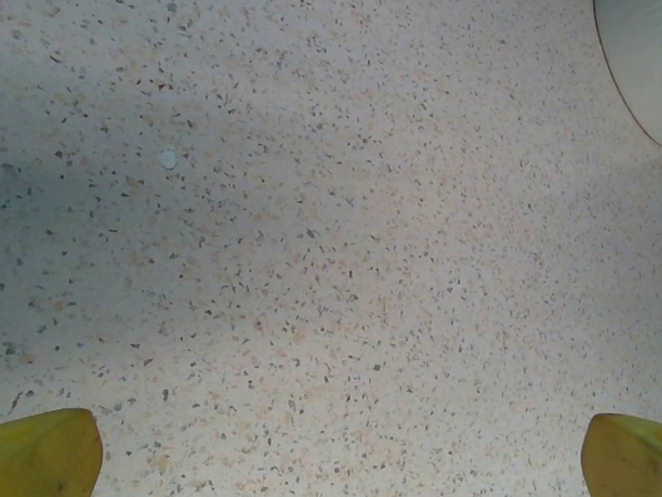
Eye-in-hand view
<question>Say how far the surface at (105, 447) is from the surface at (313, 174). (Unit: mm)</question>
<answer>147 millimetres</answer>
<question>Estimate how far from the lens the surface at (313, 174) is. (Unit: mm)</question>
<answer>242 millimetres</answer>
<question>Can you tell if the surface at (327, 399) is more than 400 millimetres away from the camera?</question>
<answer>no</answer>
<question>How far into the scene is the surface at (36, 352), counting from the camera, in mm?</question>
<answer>162 millimetres</answer>
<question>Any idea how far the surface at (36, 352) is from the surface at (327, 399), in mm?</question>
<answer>119 millimetres</answer>
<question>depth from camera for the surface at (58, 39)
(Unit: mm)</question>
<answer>186 millimetres</answer>
